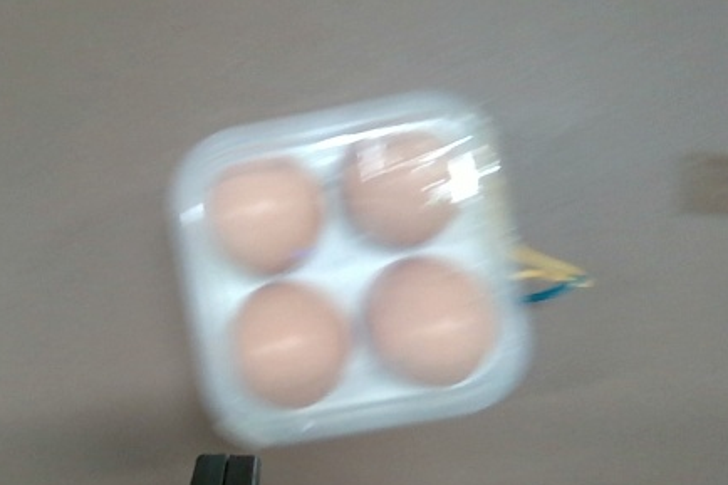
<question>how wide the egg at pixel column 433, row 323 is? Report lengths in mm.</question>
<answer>42 millimetres</answer>
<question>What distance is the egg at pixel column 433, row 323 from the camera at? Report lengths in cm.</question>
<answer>20.1 centimetres</answer>
